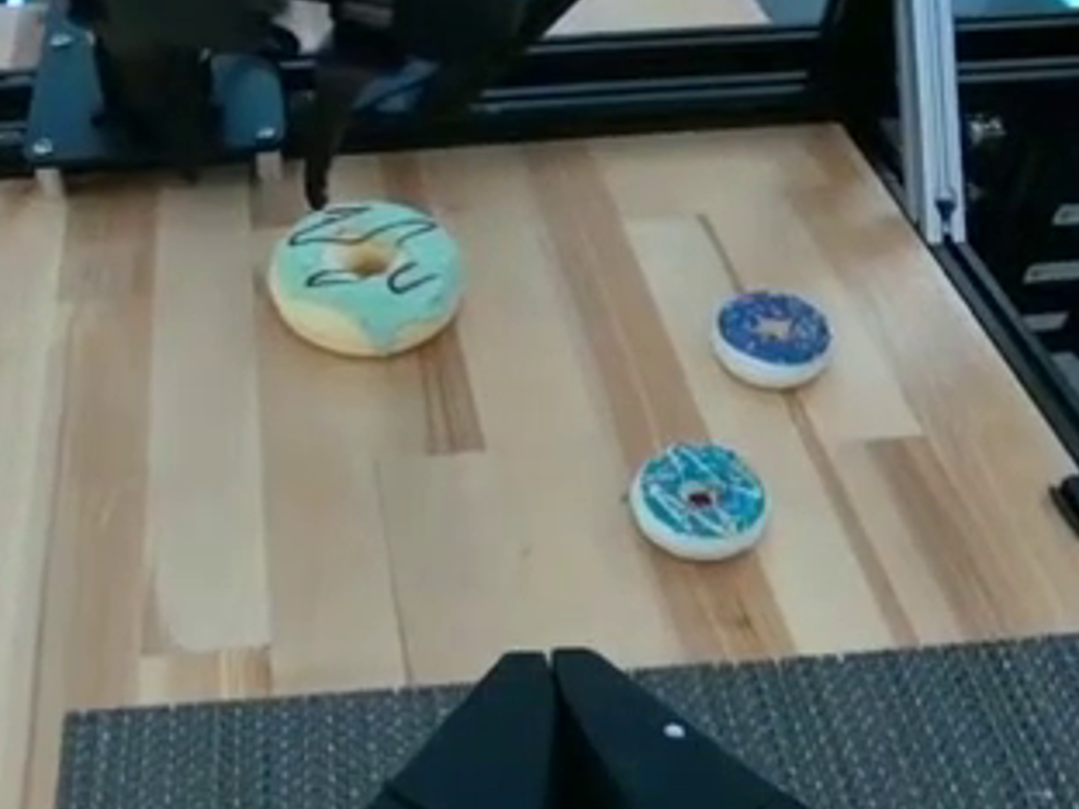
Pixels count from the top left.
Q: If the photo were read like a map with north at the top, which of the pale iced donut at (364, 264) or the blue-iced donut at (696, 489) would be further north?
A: The pale iced donut
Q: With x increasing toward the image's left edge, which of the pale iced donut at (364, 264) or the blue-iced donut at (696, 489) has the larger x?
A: The pale iced donut
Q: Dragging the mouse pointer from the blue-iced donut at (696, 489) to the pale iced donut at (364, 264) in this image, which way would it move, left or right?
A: Left
